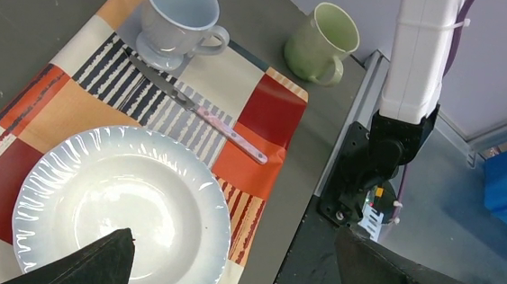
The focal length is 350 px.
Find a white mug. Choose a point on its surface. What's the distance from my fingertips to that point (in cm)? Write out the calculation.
Where the fingertips would meet: pixel (232, 237), depth ≈ 14.9 cm
White mug: pixel (181, 11), depth ≈ 42.8 cm
Forward = object depth - fingertip depth = 42.8 - 14.9 = 27.9 cm
Right of the fingertips ≈ -6.1 cm
Down from the fingertips ≈ -24.1 cm
Distance = sqrt(forward^2 + right^2 + down^2) = sqrt(27.9^2 + (-6.1)^2 + (-24.1)^2) = 37.4 cm
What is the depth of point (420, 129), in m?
0.42
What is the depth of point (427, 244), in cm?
59.0
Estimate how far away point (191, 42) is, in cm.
40.9
